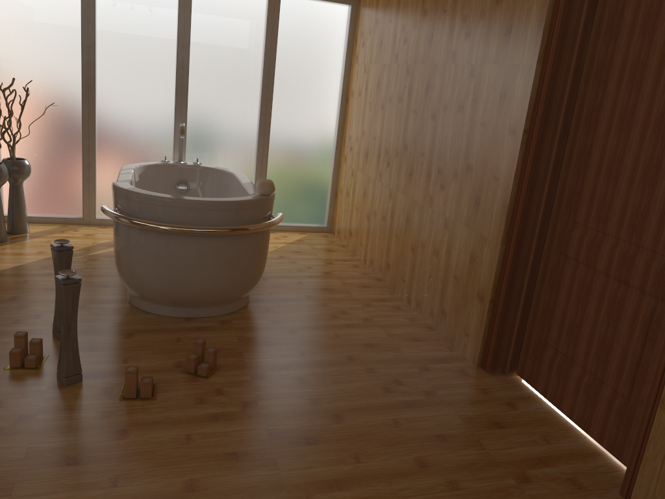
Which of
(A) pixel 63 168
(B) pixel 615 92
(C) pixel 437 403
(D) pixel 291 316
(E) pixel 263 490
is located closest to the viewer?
(E) pixel 263 490

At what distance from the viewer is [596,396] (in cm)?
237

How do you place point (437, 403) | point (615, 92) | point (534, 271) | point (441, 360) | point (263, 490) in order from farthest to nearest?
point (441, 360)
point (534, 271)
point (437, 403)
point (615, 92)
point (263, 490)

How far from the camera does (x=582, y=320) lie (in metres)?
2.47

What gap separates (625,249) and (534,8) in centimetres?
115

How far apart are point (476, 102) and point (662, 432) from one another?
180cm

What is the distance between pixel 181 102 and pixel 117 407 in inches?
117

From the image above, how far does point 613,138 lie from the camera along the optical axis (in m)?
2.32

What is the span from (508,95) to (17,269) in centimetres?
302

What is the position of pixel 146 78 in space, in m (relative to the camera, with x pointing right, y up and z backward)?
(-1.46, 1.34, -4.52)

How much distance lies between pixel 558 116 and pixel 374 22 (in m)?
2.27

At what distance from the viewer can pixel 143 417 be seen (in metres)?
2.22

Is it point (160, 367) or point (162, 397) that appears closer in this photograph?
point (162, 397)

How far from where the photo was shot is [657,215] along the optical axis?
2.12 metres

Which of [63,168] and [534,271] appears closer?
[534,271]

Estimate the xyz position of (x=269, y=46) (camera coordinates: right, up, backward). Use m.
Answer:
(-0.51, 1.65, -4.67)

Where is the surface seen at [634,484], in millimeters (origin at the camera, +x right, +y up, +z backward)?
(1062, -825, -2024)

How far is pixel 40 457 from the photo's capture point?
1.94 meters

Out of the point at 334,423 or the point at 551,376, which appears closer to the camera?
the point at 334,423

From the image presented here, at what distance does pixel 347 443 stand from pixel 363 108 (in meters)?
3.04

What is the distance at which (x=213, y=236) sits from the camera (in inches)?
114

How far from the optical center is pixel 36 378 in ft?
7.86

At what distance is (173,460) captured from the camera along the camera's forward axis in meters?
2.00
